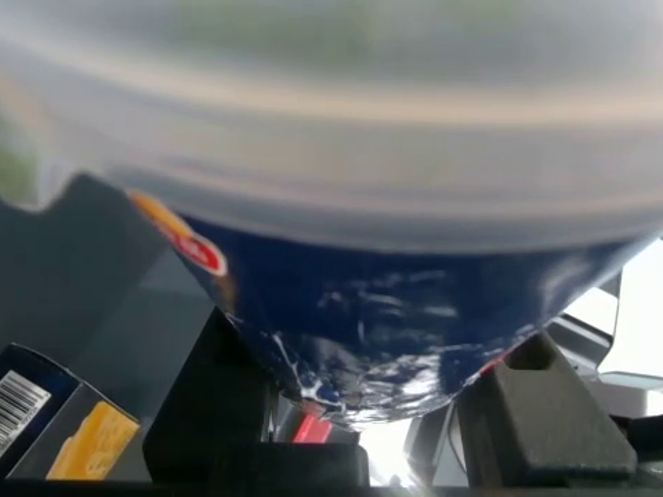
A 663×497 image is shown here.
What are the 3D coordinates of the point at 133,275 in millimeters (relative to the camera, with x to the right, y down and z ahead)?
(-134, 18, 310)

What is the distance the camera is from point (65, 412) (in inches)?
6.64

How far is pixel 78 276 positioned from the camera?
0.301 meters

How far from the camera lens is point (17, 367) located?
171 mm

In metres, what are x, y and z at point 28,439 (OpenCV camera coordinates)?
(-0.107, 0.068, 0.159)

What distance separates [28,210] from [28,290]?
0.205ft

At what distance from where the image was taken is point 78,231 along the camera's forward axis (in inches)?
12.50

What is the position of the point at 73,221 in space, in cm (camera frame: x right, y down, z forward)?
(-18.1, -1.9, 32.1)

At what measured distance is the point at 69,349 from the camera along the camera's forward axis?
277mm

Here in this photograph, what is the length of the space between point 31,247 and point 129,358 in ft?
0.344

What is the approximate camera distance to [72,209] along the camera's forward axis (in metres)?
0.325

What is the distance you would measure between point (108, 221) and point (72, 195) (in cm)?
3.5

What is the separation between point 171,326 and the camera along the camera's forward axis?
29.8cm

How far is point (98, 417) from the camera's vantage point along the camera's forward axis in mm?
199

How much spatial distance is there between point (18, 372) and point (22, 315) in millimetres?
134

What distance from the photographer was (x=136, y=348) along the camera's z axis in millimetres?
286
